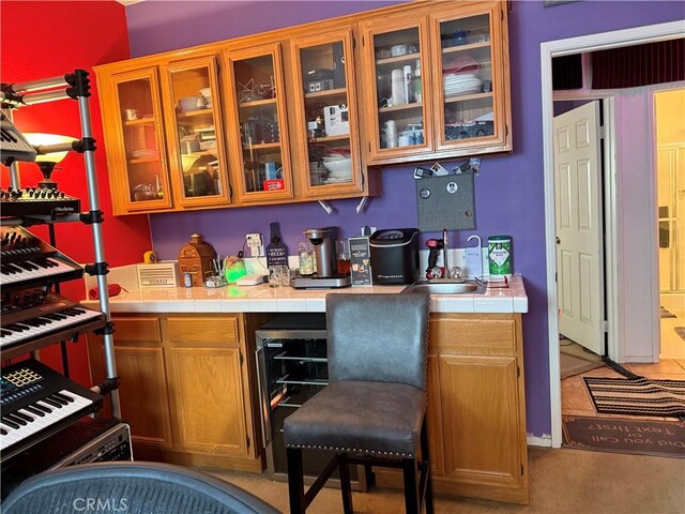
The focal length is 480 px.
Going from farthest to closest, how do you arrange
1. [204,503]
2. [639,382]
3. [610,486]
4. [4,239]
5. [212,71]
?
[639,382], [212,71], [610,486], [4,239], [204,503]

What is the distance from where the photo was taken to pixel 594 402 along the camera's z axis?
3.16 metres

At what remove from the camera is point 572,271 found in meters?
4.23

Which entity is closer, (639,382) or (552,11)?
(552,11)

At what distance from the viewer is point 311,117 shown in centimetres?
265

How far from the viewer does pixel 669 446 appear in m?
2.57

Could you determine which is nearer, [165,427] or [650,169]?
[165,427]

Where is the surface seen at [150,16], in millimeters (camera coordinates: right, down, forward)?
(-1242, -1553, 3127)

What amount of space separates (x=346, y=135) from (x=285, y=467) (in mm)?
1754

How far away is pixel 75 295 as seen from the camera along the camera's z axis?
2.80 meters

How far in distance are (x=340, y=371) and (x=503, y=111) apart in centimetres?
144

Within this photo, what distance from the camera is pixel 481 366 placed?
2.10 meters

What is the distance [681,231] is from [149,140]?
608 centimetres

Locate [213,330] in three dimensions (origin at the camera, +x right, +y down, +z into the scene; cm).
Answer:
(-66, 37, 247)

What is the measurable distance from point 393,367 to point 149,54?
8.63 feet

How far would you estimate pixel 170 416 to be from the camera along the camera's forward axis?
8.53ft

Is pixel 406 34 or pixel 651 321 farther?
pixel 651 321

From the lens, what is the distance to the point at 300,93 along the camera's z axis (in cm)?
262

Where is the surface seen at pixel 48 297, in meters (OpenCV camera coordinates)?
(-1.18, 0.16, 1.94)

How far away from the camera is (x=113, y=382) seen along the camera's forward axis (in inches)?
82.2

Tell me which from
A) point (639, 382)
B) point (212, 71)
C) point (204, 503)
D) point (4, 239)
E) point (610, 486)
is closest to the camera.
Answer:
point (204, 503)

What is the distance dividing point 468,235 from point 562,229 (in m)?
2.11

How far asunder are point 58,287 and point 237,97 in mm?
1356
